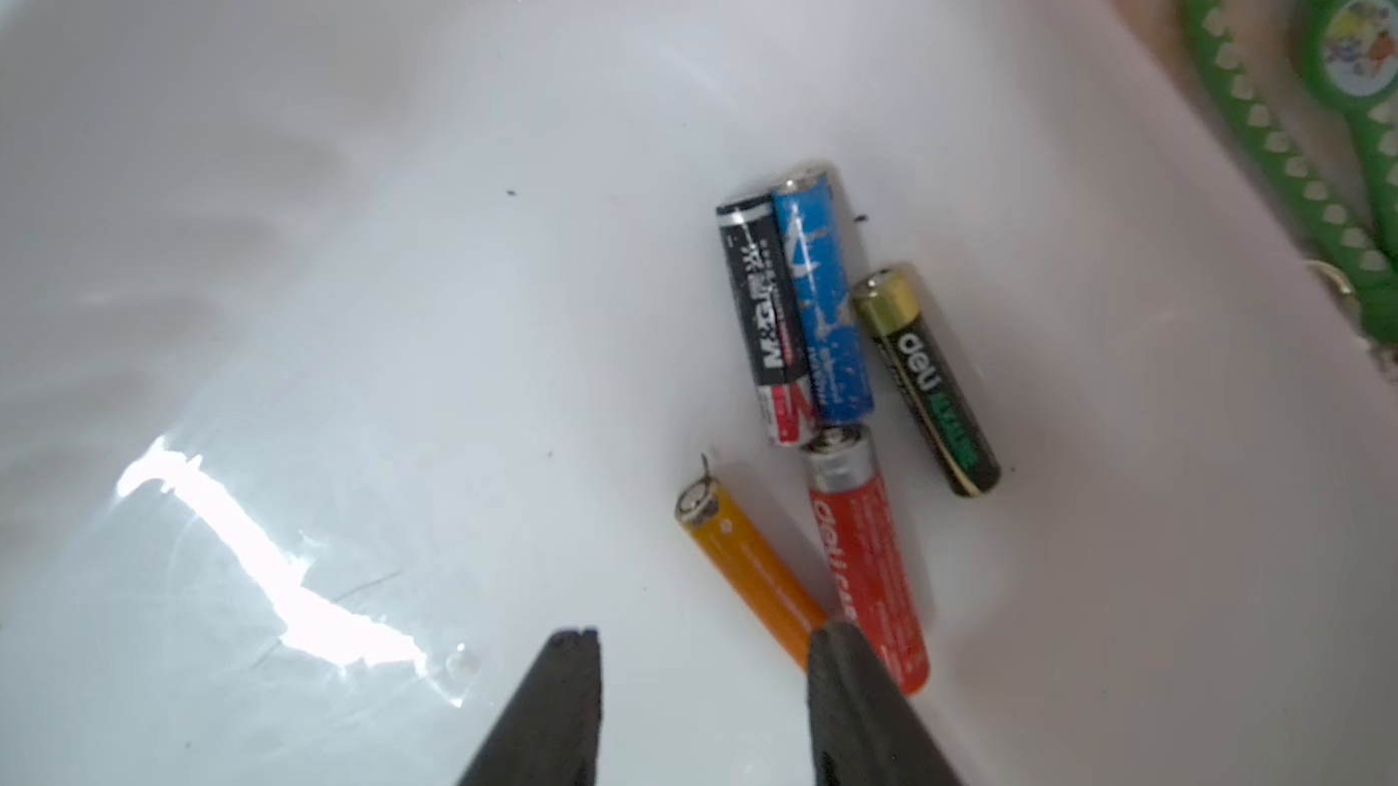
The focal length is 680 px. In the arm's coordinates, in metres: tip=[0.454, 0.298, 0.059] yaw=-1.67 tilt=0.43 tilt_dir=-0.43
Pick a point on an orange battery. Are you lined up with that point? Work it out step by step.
Orange battery: pixel (714, 522)
Going straight down, the gripper lands at: (673, 564)
Error right in the picture ~ 0.007 m
Error up in the picture ~ 0.010 m
Picture right, in the arm's axes = (cos(yaw), sin(yaw)) = (cos(-1.67), sin(-1.67)) = (-0.099, -0.995)
Picture up, in the arm's axes = (-sin(yaw), cos(yaw)) = (0.995, -0.099)
Move = error right * picture right + error up * picture up = 0.007 * (-0.099, -0.995) + 0.010 * (0.995, -0.099) = (0.009, -0.008) m
Goal = tip + move = (0.454, 0.298) + (0.009, -0.008) = (0.463, 0.290) m
Length of the move = sqrt(0.009**2 + (-0.008)**2) = 0.012 m
Lined up (within 0.02 m)? 0.012 < 0.02, so yes
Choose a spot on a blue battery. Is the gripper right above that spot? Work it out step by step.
Blue battery: pixel (841, 384)
Going straight down, the gripper lands at: (673, 564)
Error right in the picture ~ 0.030 m
Error up in the picture ~ 0.034 m
Picture right, in the arm's axes = (cos(yaw), sin(yaw)) = (cos(-1.67), sin(-1.67)) = (-0.099, -0.995)
Picture up, in the arm's axes = (-sin(yaw), cos(yaw)) = (0.995, -0.099)
Move = error right * picture right + error up * picture up = 0.030 * (-0.099, -0.995) + 0.034 * (0.995, -0.099) = (0.031, -0.033) m
Goal = tip + move = (0.454, 0.298) + (0.031, -0.033) = (0.485, 0.265) m
Length of the move = sqrt(0.031**2 + (-0.033)**2) = 0.045 m
Lined up (within 0.02 m)? 0.045 >= 0.02, so no
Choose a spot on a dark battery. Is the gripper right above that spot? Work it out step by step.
Dark battery: pixel (747, 220)
Going straight down, the gripper lands at: (673, 564)
Error right in the picture ~ 0.012 m
Error up in the picture ~ 0.061 m
Picture right, in the arm's axes = (cos(yaw), sin(yaw)) = (cos(-1.67), sin(-1.67)) = (-0.099, -0.995)
Picture up, in the arm's axes = (-sin(yaw), cos(yaw)) = (0.995, -0.099)
Move = error right * picture right + error up * picture up = 0.012 * (-0.099, -0.995) + 0.061 * (0.995, -0.099) = (0.060, -0.018) m
Goal = tip + move = (0.454, 0.298) + (0.060, -0.018) = (0.514, 0.280) m
Length of the move = sqrt(0.060**2 + (-0.018)**2) = 0.063 m
Lined up (within 0.02 m)? 0.063 >= 0.02, so no
